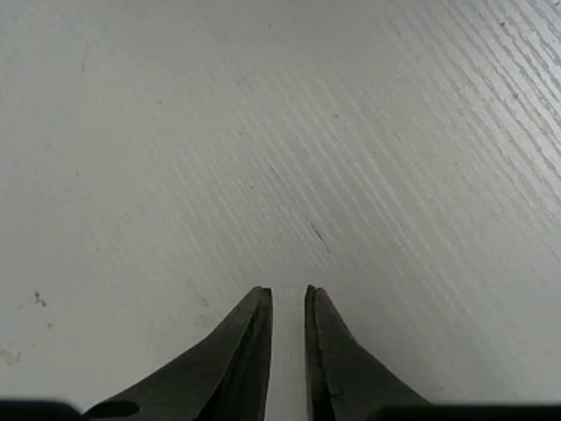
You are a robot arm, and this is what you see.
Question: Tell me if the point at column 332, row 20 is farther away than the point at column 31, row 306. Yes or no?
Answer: No.

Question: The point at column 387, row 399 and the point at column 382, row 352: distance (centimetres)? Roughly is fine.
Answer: 13 cm.

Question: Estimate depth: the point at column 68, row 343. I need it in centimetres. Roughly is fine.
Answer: 24 cm.

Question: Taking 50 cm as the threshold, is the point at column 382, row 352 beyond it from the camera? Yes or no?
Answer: No.

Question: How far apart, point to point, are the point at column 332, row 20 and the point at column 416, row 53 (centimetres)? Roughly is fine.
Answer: 3 cm.

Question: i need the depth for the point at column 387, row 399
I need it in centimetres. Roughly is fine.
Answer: 8 cm.

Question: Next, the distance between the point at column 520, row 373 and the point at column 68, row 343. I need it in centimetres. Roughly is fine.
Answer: 17 cm.

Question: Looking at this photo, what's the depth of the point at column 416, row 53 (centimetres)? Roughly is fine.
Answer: 20 cm.

